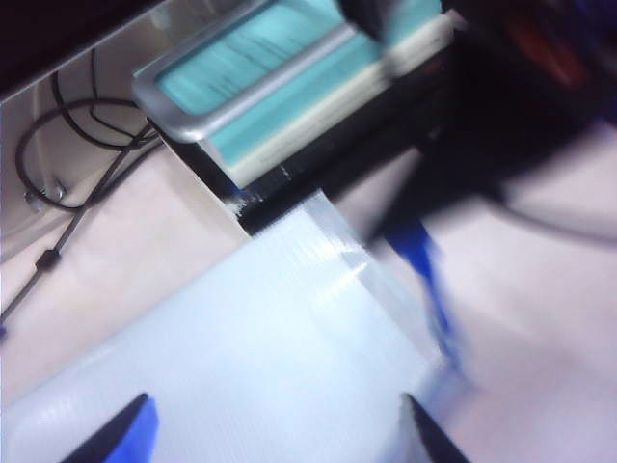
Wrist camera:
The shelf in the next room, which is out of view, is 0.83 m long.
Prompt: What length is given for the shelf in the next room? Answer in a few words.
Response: 0.83 m

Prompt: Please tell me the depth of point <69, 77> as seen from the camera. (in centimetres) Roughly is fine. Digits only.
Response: 43

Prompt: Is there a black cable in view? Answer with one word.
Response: Yes

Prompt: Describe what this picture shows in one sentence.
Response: A tilted, blurry close-up shows a pale surface with a whitish, slightly shiny flat item on it, a teal and grey object behind it, a looped black cable at the left, and a dark blurred shape at the right.

